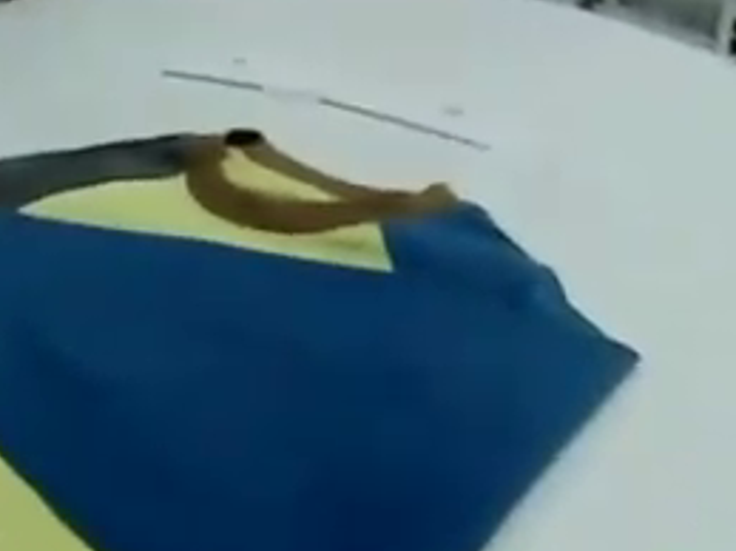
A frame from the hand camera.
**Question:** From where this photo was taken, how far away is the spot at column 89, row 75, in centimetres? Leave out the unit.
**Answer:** 50.3

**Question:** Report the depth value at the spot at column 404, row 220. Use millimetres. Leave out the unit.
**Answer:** 241

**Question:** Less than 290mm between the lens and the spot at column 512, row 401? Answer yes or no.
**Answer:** Yes

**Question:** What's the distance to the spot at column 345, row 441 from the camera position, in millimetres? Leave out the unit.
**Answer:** 153

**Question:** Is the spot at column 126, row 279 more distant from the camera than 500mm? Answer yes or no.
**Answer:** No

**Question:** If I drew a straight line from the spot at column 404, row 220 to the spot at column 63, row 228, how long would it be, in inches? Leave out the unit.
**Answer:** 5.9

